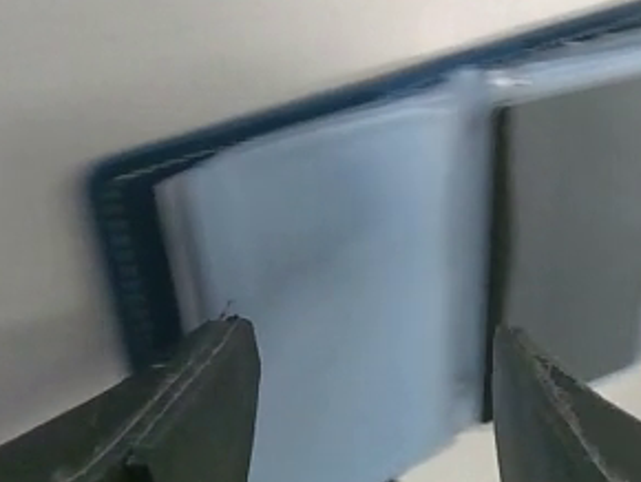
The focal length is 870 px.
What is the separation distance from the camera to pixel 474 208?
18.7cm

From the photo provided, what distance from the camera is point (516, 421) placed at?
11.1 cm

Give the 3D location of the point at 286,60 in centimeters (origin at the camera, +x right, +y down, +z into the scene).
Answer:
(-0.6, -3.3, 16.0)

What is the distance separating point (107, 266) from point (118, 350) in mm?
17

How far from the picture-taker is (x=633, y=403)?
29.1cm

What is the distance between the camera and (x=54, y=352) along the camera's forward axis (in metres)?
0.154

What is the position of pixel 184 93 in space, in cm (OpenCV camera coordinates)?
(-2.3, -2.5, 15.0)

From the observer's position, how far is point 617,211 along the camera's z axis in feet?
0.697

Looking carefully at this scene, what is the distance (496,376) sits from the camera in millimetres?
138

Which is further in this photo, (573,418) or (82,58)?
(82,58)

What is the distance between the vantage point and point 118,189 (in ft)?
0.485

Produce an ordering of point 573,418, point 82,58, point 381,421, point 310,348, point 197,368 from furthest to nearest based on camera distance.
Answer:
point 381,421, point 310,348, point 82,58, point 197,368, point 573,418

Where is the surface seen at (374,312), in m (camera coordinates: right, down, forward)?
(0.012, 0.015, 0.187)

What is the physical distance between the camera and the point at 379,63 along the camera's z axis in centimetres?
17.2

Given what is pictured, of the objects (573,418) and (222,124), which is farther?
(222,124)

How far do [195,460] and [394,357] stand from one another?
0.292ft

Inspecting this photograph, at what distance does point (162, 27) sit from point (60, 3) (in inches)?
0.67

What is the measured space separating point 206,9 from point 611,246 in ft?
0.404

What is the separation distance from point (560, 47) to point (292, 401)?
9.9 centimetres

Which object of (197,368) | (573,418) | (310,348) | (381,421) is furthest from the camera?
(381,421)

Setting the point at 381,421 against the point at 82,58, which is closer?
the point at 82,58

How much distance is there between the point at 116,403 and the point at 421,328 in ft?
0.335

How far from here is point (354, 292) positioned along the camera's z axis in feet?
0.596
